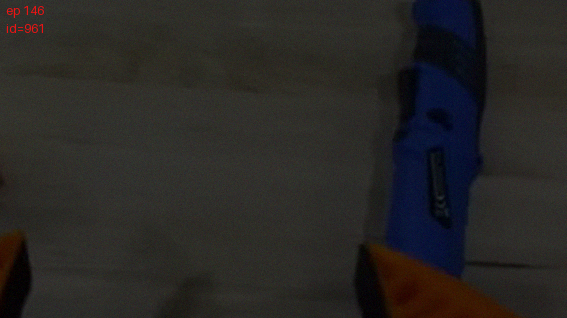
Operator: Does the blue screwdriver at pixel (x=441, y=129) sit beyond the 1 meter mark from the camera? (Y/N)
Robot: N.
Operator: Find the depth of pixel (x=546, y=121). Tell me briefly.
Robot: I'd say 0.493 meters.
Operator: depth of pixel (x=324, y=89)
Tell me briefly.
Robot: It's 0.486 meters away.
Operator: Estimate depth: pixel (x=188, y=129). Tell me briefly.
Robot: 0.472 meters from the camera.
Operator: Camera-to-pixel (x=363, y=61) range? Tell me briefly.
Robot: That's 0.493 meters.
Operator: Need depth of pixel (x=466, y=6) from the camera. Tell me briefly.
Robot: It's 0.469 meters away.
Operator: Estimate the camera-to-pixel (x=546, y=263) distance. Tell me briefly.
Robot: 0.470 meters, roughly.
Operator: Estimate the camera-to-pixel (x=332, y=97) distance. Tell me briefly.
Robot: Estimated at 0.485 meters.
